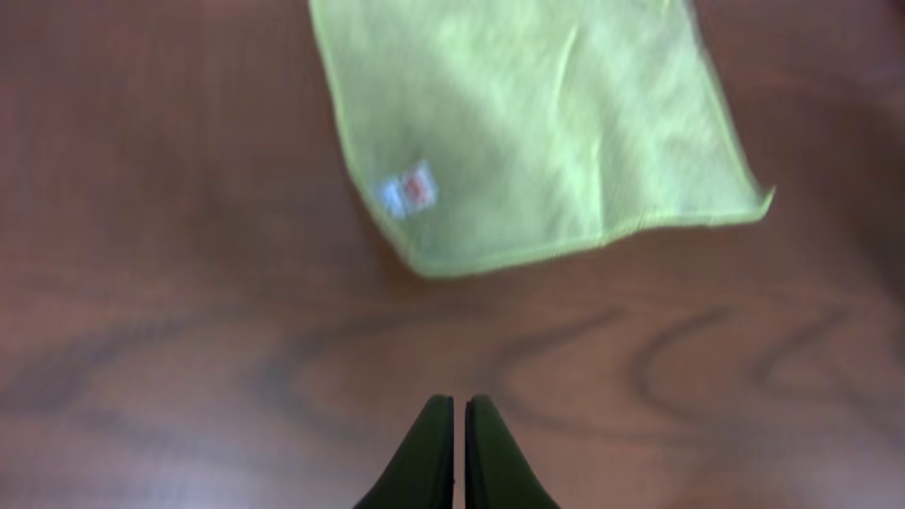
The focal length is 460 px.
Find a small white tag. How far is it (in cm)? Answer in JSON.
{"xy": [406, 192], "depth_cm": 26.1}
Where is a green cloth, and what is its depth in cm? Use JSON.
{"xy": [545, 99], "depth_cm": 29.8}
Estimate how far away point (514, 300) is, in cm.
26.4
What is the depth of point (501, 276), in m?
0.266
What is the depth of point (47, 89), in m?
0.222
